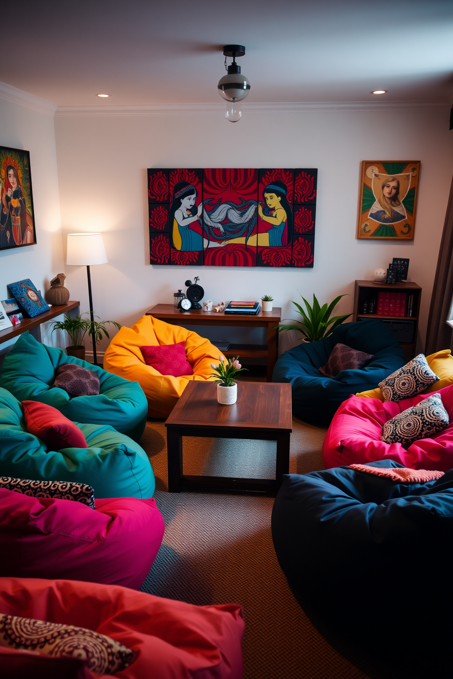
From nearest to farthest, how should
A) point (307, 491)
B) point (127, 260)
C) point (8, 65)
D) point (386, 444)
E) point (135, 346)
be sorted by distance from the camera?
point (307, 491)
point (386, 444)
point (8, 65)
point (135, 346)
point (127, 260)

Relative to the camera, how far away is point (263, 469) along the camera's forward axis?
320 centimetres

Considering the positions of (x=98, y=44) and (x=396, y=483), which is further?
(x=98, y=44)

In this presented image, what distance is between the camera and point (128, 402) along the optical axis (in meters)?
3.29

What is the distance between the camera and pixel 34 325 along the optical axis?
4121 mm

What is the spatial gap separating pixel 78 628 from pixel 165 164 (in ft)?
14.7

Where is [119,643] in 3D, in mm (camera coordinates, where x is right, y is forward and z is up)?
(-255, 1165, -723)

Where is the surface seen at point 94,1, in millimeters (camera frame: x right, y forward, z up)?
(-598, 2221, 1536)

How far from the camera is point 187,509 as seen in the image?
276 centimetres

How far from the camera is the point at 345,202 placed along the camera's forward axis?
4.75 meters

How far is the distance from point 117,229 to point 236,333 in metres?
1.64

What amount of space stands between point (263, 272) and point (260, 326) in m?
0.65

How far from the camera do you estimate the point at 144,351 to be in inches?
168

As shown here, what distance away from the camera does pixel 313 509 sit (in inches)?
79.0

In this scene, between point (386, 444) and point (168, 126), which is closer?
point (386, 444)

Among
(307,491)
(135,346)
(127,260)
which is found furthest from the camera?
(127,260)

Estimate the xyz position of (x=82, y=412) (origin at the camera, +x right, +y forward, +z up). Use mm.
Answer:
(-907, 3080, -461)

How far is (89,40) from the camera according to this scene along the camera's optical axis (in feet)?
9.07

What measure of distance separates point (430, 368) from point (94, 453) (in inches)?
89.1

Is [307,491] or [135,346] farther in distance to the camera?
[135,346]

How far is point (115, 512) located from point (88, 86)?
342 cm

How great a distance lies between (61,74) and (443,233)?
135 inches

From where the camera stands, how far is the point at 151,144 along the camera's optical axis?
484 centimetres
